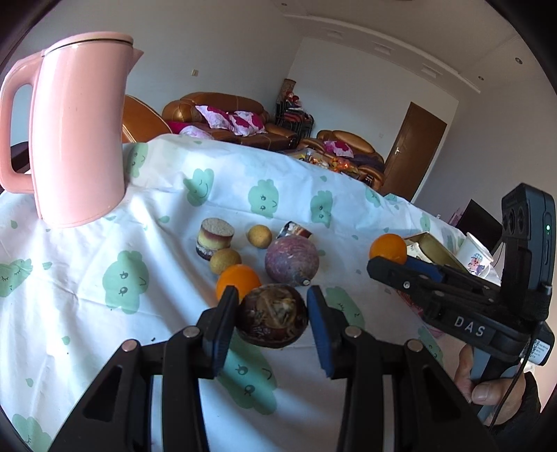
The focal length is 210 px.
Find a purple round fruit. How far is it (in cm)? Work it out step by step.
Position in the image: (291, 258)
Endpoints: (266, 253), (318, 266)
Apparent size = √((318 − 266)² + (266 − 253)²) = 54 px
Actual size ≈ 4.9 cm
Distance = focal length × actual size / apparent size = 210 × 4.9 / 54 = 19.1 cm
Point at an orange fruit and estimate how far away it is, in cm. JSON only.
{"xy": [389, 247], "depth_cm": 15.4}
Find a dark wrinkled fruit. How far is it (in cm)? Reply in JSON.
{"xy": [271, 316], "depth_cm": 9.8}
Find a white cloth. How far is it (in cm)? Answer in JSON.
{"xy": [148, 245], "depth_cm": 18.0}
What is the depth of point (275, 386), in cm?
11.9
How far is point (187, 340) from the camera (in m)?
0.069
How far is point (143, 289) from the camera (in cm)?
14.1
